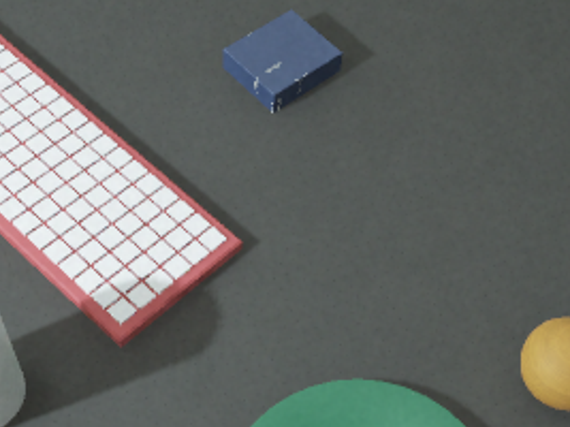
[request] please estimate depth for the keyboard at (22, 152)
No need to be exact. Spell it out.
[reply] ninety centimetres
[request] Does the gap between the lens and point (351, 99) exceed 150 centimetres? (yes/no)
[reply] no
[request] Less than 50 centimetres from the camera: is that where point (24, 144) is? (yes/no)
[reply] no
